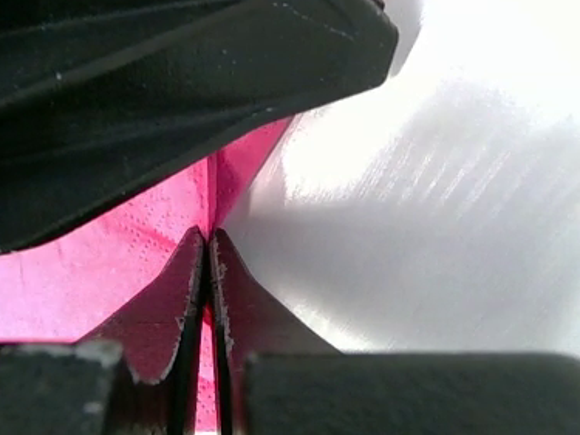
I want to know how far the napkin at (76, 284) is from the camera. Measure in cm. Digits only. 17.3
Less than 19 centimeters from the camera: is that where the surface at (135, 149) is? Yes.
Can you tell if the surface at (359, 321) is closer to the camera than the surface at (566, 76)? No.
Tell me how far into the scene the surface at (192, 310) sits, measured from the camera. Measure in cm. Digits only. 9.8
